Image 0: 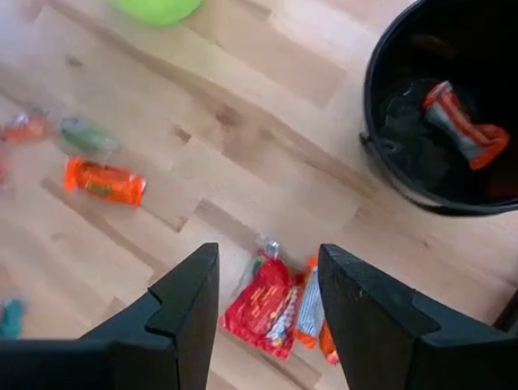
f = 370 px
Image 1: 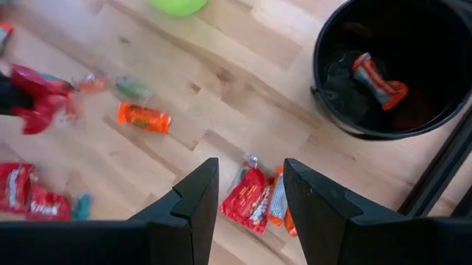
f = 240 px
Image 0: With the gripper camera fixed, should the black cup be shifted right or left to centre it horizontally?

left

